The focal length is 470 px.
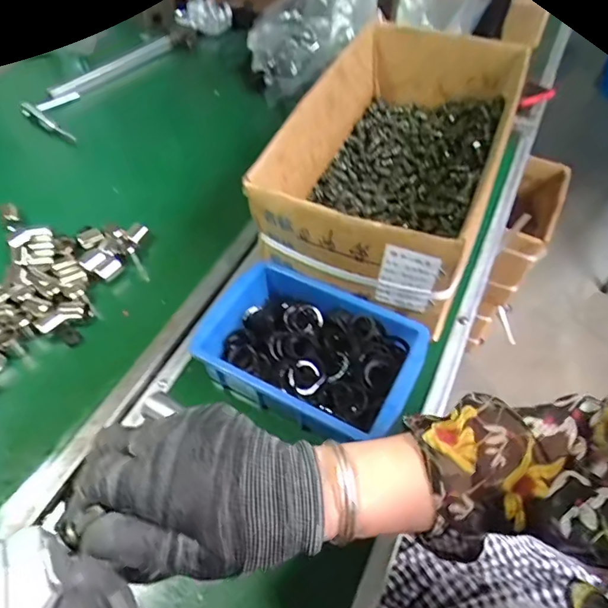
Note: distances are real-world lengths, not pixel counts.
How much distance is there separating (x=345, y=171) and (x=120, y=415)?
1.450 ft

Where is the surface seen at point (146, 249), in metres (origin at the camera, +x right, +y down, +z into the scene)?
(-0.205, -0.071, 0.605)

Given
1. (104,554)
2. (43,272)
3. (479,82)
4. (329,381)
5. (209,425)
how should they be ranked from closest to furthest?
(104,554) < (209,425) < (329,381) < (43,272) < (479,82)

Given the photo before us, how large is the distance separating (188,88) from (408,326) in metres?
0.650

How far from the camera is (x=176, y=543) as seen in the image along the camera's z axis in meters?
0.234

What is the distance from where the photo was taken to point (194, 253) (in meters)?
0.586

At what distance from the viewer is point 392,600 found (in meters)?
0.457

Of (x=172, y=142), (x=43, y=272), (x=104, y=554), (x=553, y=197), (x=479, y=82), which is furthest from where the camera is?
(x=553, y=197)

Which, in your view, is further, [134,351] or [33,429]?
[134,351]

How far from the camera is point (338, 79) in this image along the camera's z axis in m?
0.603

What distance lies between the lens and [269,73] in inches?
31.86

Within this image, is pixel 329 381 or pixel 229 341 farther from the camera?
pixel 229 341

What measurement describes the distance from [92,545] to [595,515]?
24.7 centimetres

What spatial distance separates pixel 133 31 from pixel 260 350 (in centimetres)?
87.2

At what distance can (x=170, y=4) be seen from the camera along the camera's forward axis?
104.3cm

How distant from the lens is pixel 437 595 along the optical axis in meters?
0.448

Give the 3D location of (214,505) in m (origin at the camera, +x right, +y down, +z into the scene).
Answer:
(-0.045, 0.101, 0.235)

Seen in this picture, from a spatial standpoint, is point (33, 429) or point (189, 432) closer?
point (189, 432)

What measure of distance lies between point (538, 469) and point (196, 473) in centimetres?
20.2

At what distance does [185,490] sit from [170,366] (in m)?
0.282

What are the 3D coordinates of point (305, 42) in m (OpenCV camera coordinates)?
(0.003, -0.451, 0.805)

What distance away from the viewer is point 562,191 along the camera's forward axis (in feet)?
3.463

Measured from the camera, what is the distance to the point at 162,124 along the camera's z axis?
0.790 m
